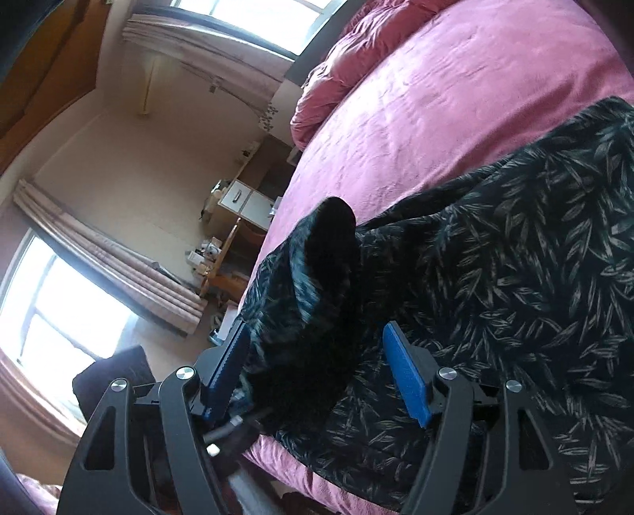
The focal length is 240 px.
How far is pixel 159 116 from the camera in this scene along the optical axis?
1.88m

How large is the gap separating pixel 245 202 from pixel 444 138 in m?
1.70

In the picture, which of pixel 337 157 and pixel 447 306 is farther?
pixel 337 157

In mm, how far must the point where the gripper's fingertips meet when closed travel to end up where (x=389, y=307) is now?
53

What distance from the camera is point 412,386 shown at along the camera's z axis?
75mm

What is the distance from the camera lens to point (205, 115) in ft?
6.21

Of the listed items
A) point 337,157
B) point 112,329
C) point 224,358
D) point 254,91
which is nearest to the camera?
point 224,358

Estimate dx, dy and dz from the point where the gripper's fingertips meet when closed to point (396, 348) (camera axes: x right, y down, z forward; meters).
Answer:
(0.033, -0.001, -0.032)

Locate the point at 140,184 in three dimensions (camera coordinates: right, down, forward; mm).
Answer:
(-1602, -757, 1725)

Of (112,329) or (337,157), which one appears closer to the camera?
(337,157)

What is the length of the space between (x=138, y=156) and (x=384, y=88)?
7.950 feet

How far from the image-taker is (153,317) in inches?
56.61

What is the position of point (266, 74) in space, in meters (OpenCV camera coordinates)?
(-0.392, -1.535, 1.483)

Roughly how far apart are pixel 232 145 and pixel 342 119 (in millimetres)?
1971

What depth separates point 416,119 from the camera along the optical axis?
0.23m

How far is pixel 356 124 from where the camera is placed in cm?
44.2

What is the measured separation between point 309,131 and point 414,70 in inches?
33.04

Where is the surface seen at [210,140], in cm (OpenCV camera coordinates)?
(-108.9, -131.0, 212.0)

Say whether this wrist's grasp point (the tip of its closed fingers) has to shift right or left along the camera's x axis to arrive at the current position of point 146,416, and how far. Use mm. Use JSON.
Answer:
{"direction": "left", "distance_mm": 60}

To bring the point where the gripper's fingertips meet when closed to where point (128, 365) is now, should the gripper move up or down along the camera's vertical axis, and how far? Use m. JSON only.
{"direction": "down", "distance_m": 0.042}

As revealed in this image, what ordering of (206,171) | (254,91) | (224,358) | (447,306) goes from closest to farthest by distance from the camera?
(224,358)
(447,306)
(254,91)
(206,171)

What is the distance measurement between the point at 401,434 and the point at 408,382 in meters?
0.05

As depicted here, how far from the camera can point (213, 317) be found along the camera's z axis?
5.396ft

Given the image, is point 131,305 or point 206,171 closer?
point 131,305

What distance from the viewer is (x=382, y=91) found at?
0.41m

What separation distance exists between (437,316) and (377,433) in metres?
0.07

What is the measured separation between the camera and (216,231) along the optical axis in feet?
6.26
